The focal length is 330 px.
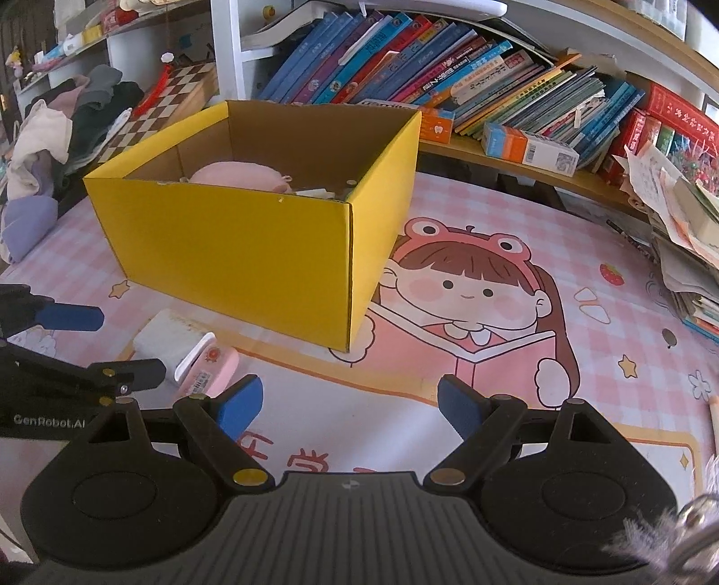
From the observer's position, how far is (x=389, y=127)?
0.307m

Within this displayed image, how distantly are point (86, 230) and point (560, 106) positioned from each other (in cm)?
71.7

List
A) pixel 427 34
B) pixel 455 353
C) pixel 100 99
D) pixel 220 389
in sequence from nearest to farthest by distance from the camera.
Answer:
1. pixel 220 389
2. pixel 455 353
3. pixel 427 34
4. pixel 100 99

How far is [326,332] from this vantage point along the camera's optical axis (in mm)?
225

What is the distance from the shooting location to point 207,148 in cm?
34.2

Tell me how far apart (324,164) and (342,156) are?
2.6 cm

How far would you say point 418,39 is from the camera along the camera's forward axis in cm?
38.4

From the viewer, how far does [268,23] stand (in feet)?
1.552

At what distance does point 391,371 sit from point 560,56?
0.548 m

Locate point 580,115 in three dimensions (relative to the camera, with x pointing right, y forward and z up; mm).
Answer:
(358, 364, 281)

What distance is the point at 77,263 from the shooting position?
30.8 centimetres

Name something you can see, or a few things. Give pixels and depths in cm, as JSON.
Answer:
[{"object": "plug", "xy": [162, 338], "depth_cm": 20.8}]

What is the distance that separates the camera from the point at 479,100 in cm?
42.3

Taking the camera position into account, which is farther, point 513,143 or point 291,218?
point 513,143

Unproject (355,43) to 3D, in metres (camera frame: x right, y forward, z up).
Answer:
(0.012, 0.411, 0.396)

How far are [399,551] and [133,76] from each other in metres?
0.973

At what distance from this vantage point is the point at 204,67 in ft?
1.532

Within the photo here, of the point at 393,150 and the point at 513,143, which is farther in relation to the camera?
the point at 513,143
